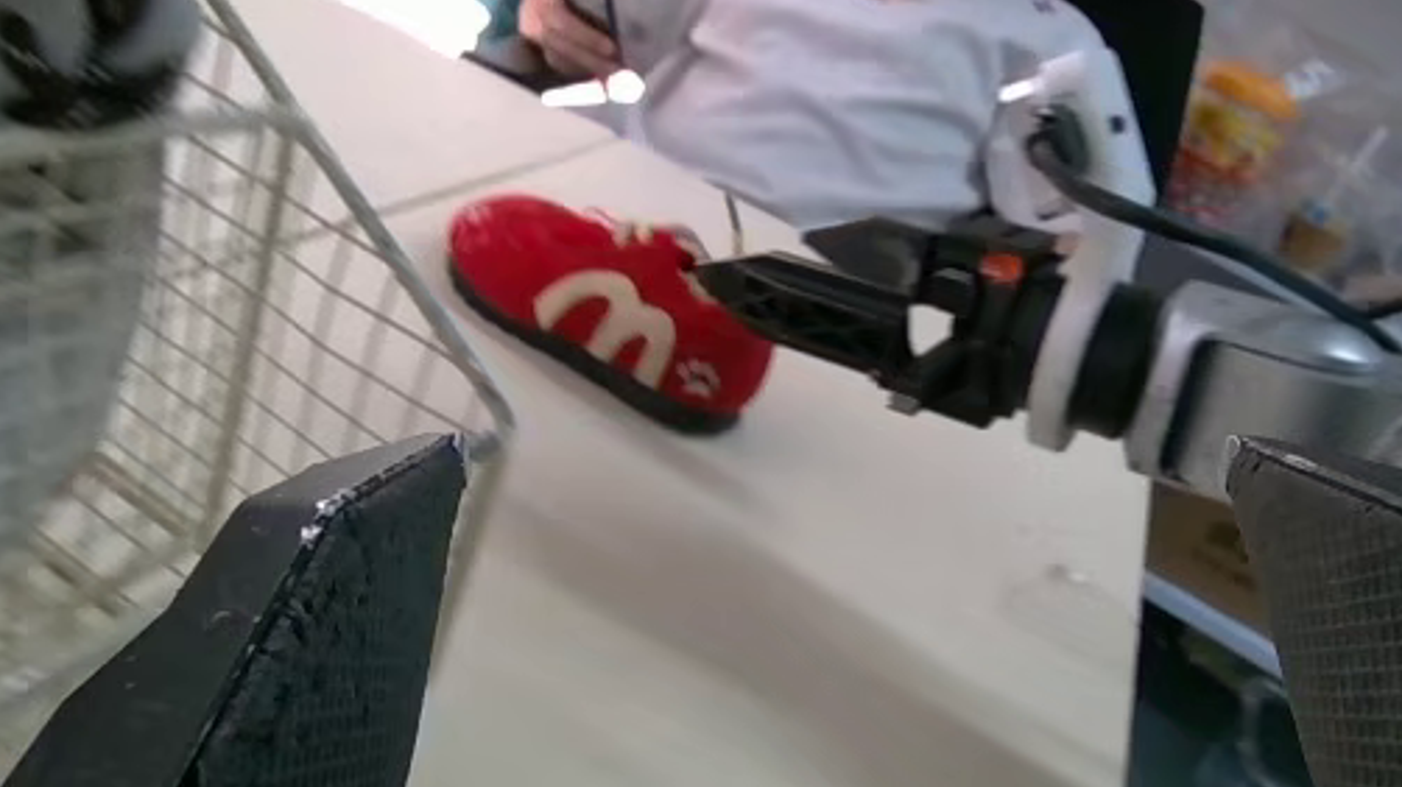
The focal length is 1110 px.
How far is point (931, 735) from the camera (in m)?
0.357
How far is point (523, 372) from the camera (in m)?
0.449
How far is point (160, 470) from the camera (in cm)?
27.3
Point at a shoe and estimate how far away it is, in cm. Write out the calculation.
Location: (590, 288)
Edges: (471, 207), (763, 382)
Size in the image = √((763 - 471)² + (382 - 207)²) = 340 px
True size ≈ 15.1 cm
Depth = focal length × true size / size in the image = 1110 × 15.1 / 340 = 49.3 cm
